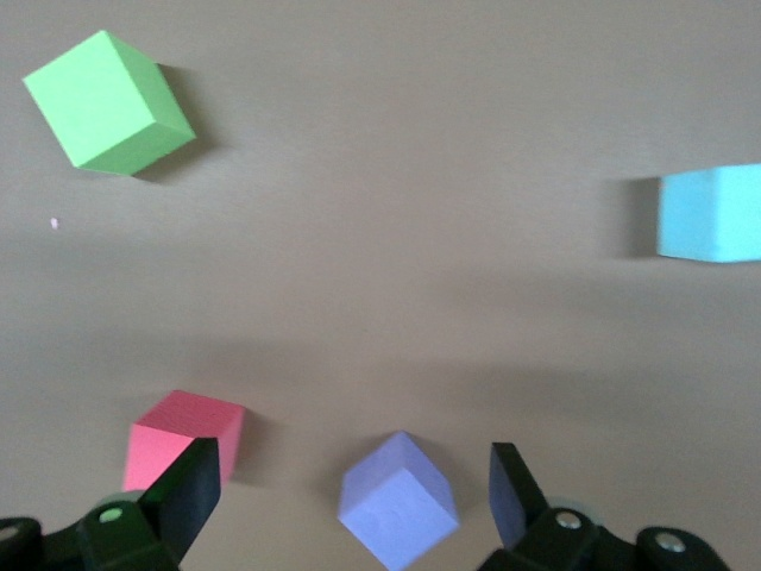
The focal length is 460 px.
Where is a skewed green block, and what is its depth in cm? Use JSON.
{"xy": [104, 98], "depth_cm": 28.1}
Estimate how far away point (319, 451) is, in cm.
38.0
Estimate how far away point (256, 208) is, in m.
0.349
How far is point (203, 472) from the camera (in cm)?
13.8
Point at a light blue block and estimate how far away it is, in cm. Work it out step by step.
Pixel: (397, 508)
Edges: (361, 460), (431, 547)
Size in pixels = √((431 − 361)² + (547 − 460)²) = 112 px
Real size ≈ 8.3 cm
Depth = focal length × real size ÷ size in pixels = 460 × 8.3 ÷ 112 = 34.1 cm
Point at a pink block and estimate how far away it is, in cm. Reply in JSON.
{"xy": [183, 416], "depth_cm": 34.2}
